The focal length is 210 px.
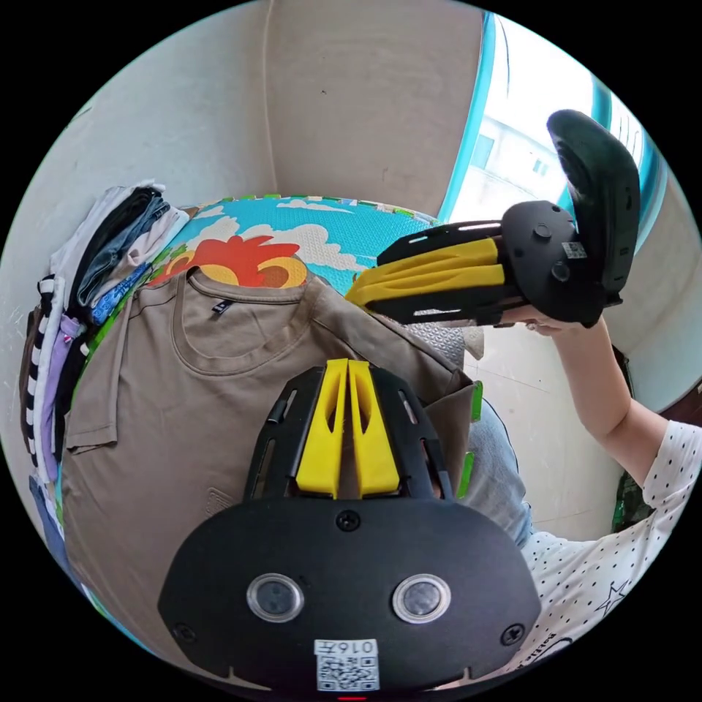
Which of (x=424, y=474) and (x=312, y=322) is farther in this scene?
(x=312, y=322)

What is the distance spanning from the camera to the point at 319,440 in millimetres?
75

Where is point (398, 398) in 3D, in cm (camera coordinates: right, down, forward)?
(2.1, 1.9, 9.3)

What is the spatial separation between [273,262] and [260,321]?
13.3 centimetres

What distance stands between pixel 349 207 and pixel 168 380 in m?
0.512

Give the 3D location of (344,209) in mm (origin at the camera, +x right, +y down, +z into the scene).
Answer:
(-19, -351, 415)

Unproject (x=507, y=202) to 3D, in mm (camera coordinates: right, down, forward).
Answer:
(1052, -1045, 905)

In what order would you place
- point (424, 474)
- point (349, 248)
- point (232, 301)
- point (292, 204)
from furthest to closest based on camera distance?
point (292, 204) > point (349, 248) > point (232, 301) > point (424, 474)

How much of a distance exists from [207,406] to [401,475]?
0.795 ft

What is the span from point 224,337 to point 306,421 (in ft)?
0.788

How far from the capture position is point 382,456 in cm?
6.9

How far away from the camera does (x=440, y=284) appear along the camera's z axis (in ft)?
0.335

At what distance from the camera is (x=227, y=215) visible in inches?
15.85

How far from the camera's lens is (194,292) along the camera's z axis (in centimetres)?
28.4

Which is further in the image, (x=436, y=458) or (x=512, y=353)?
(x=512, y=353)

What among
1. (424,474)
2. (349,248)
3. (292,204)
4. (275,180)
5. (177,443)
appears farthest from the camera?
(275,180)

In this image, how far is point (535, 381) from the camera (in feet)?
3.710

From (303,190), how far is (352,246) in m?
1.384

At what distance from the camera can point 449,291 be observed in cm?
10.0

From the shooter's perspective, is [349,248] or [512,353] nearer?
[349,248]

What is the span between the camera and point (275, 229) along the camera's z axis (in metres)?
0.368

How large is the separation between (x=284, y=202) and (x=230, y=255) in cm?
22.4

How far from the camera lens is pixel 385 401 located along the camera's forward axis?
9.1 centimetres
